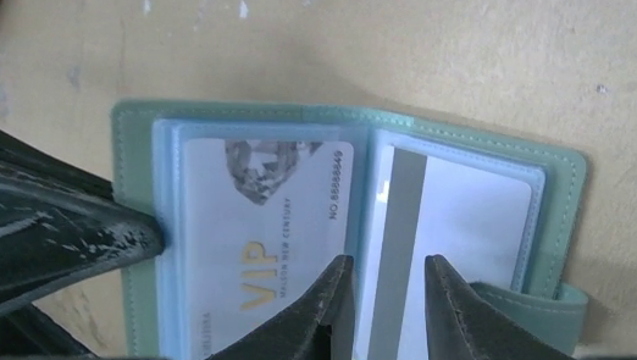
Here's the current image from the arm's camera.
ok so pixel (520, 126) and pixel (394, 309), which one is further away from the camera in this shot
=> pixel (394, 309)
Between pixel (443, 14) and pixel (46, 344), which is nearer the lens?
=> pixel (443, 14)
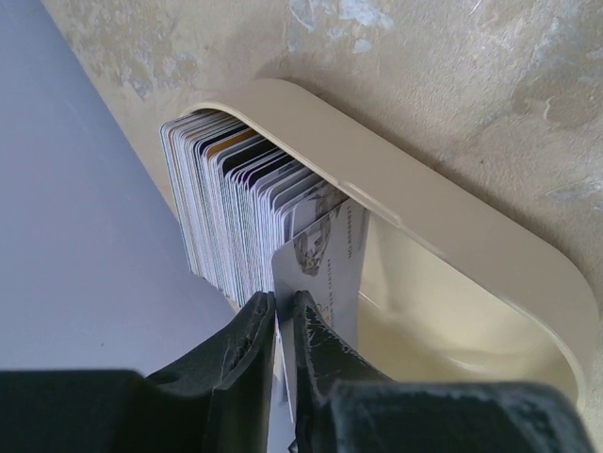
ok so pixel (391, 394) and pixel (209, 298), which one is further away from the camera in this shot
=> pixel (209, 298)
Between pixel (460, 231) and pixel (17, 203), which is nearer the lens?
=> pixel (460, 231)
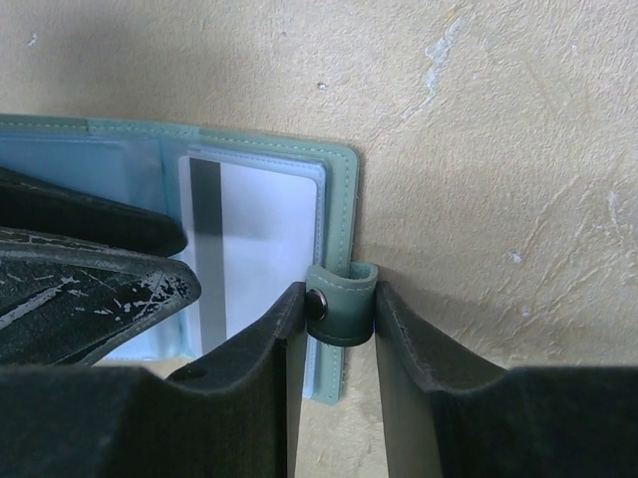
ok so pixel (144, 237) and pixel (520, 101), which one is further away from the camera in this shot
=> pixel (144, 237)
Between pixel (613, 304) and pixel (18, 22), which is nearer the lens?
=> pixel (613, 304)
